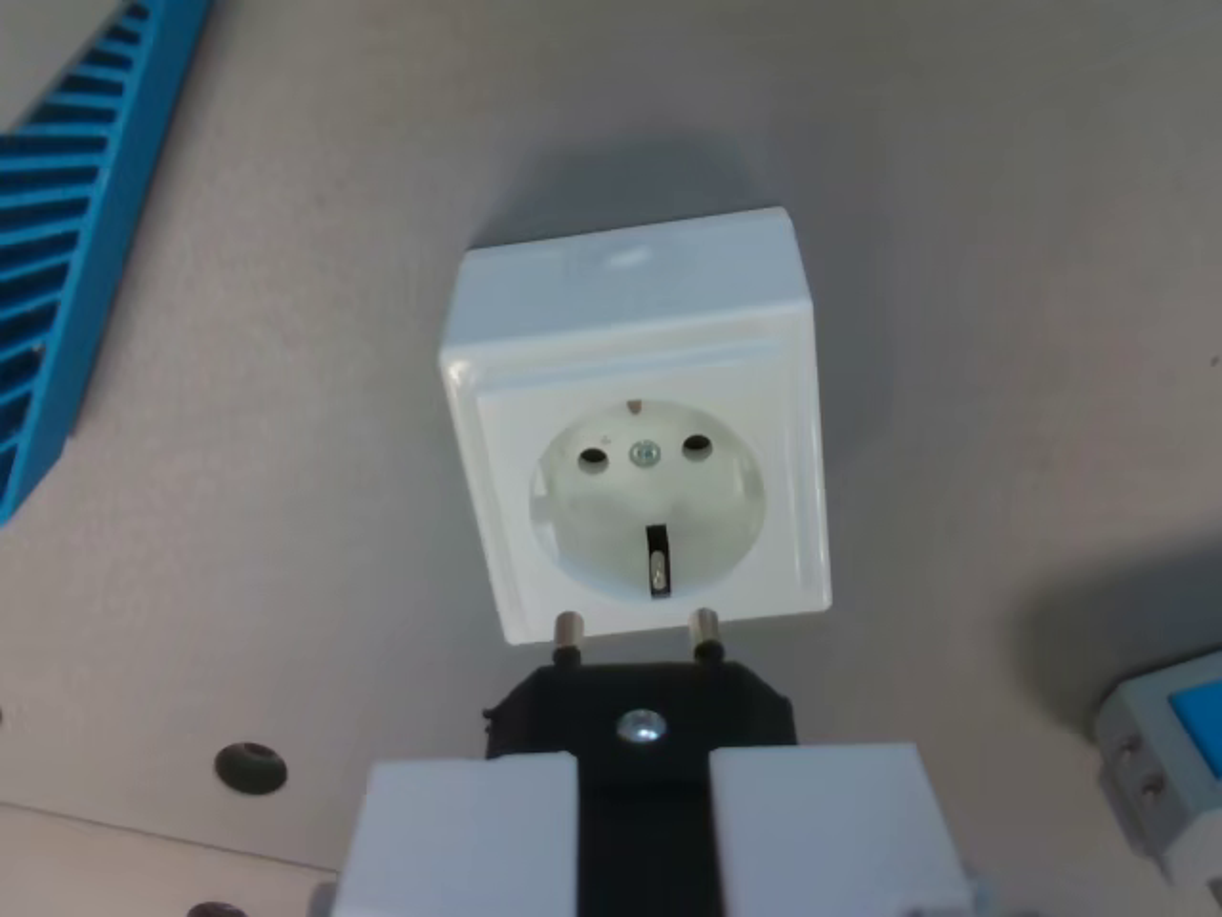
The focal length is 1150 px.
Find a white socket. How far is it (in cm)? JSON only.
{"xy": [631, 367], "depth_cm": 18.5}
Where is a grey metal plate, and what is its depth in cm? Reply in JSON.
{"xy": [243, 558], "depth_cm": 26.2}
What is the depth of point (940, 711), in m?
0.283
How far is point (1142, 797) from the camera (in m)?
0.259
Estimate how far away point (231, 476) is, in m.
0.251
